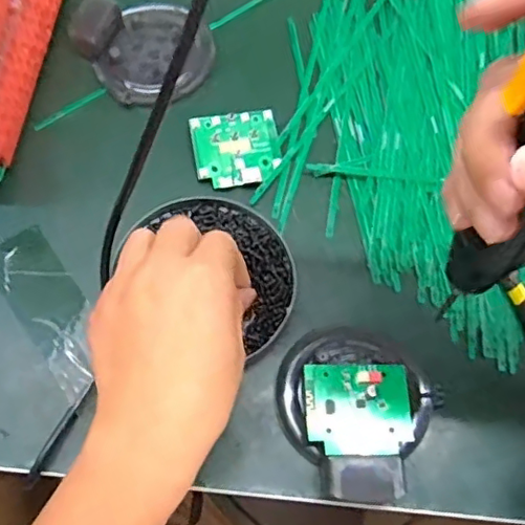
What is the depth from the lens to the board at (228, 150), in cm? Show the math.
Opposite edges: (193, 155), (279, 144)
Real size across the view ≈ 6.0 cm
Size in pixels = √((279 − 193)² + (155 − 144)²) = 87 px
Focal length ≈ 610 px
Depth = focal length × real size / size in pixels = 610 × 6.0 / 87 = 42.1 cm
